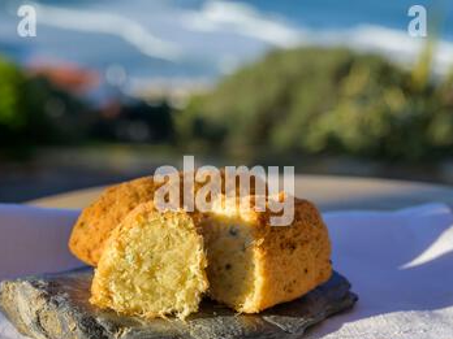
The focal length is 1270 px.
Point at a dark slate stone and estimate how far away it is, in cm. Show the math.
Pixel: (155, 338)
Endpoints: (7, 317), (350, 307)
Apparent span = sqrt((350 - 7)^2 + (317 - 307)^2) = 343 px
True span ≈ 16.0 cm
Distance from the camera = focal length * true span / apparent span = 1270 * 16.0 / 343 = 59.2 cm
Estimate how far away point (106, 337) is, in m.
0.579
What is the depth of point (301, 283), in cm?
62.7
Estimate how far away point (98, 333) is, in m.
0.579
